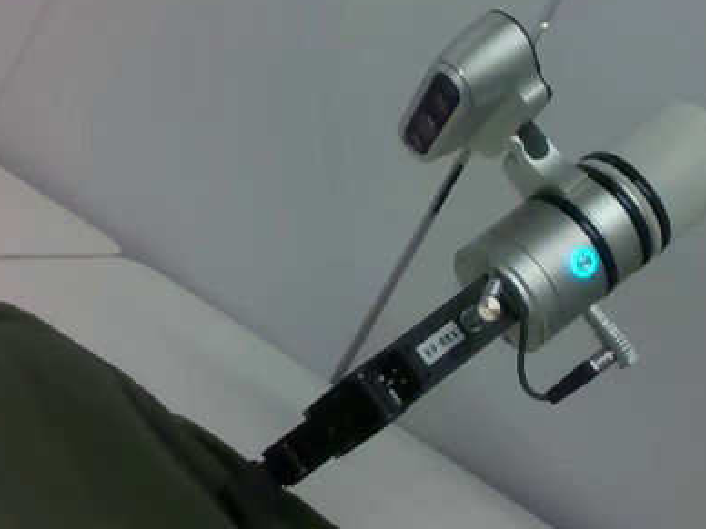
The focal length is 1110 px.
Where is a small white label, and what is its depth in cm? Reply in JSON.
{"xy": [446, 337], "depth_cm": 50.3}
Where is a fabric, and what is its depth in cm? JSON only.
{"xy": [2, 491], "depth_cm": 44.1}
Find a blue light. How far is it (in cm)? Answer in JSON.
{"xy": [584, 262], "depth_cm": 52.3}
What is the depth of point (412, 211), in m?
0.866
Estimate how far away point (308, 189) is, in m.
0.890
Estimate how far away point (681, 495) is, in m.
0.803
